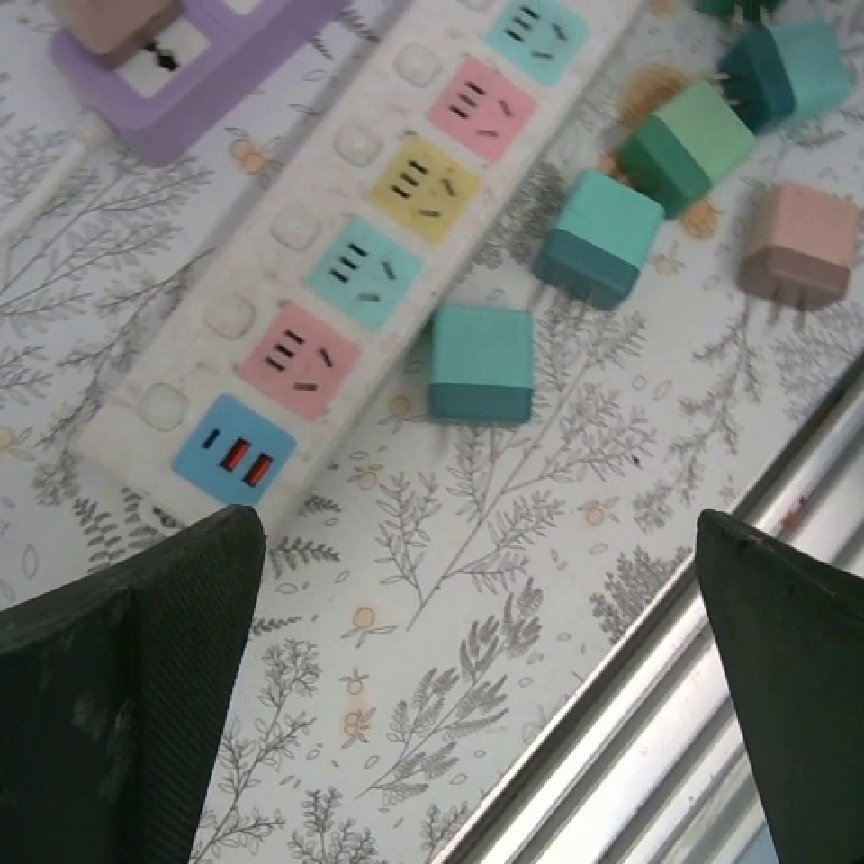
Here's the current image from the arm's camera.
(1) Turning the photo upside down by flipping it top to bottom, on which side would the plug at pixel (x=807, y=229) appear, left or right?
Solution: right
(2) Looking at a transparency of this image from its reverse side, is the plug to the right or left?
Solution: left
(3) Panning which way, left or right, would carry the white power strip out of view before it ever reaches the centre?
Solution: right
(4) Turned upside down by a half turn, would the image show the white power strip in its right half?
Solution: yes
